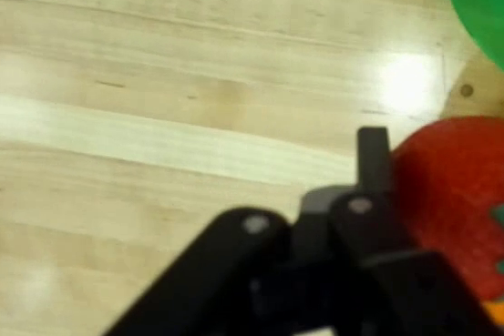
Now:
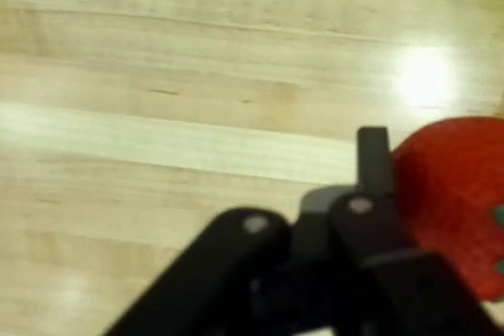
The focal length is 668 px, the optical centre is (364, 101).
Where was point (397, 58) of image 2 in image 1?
[342, 62]
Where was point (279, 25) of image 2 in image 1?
[227, 24]
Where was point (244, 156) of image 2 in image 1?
[190, 151]
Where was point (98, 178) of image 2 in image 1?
[44, 167]
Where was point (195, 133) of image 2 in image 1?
[142, 126]
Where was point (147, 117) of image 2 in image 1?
[94, 109]
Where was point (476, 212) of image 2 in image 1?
moved
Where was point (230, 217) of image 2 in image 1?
on the gripper
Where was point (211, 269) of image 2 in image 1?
on the gripper
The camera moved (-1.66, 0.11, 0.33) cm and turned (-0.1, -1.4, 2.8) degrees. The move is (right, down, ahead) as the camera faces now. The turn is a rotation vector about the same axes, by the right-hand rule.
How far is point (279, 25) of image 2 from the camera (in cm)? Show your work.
Match in image 1: (227, 24)
Lens distortion: small
Corrected for the turn = (227, 24) rotated by (0.1, 1.4, -2.8) degrees = (240, 30)
Shift in x = 240 - 279 = -39 px
Pixels from centre = 240 - 364 = -124 px
Depth = (focal length × move right - pixels from centre × move ahead) / shift = (668 × (-1.66) - (-124) × 0.33) / (-39) = (-1108.88 - (-40.92)) / (-39) = -1067.96 / (-39) = 27.4 cm
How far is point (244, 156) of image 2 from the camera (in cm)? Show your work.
Match in image 1: (190, 151)
Lens distortion: small
Corrected for the turn = (190, 151) rotated by (0.1, 1.4, -2.8) degrees = (210, 158)
Shift in x = 210 - 244 = -34 px
Pixels from centre = 210 - 364 = -154 px
Depth = (focal length × move right - pixels from centre × move ahead) / shift = (668 × (-1.66) - (-154) × 0.33) / (-34) = (-1108.88 - (-50.82)) / (-34) = -1058.06 / (-34) = 31.1 cm
